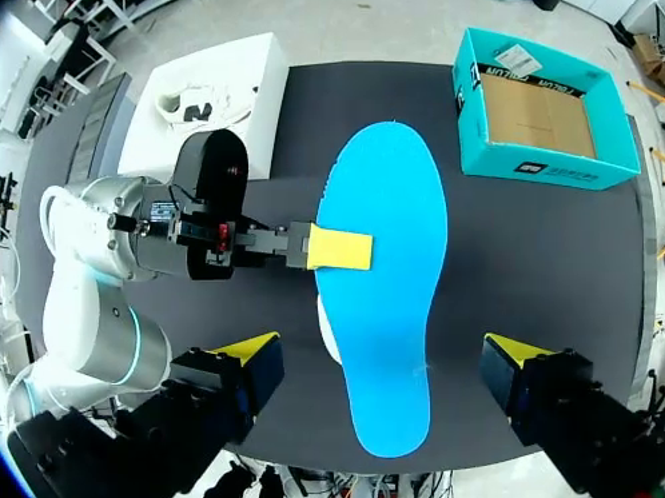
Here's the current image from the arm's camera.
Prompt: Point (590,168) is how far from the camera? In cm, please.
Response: 35.2 centimeters

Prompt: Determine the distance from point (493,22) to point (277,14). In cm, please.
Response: 161.8 centimeters

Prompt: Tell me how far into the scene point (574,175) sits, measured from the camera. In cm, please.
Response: 40.0 centimeters

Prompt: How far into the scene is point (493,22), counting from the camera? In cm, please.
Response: 126.3 centimeters

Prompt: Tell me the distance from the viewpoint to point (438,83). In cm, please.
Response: 53.7 centimeters

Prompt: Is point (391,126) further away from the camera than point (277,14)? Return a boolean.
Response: false

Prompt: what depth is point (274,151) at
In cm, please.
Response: 58.8 centimeters

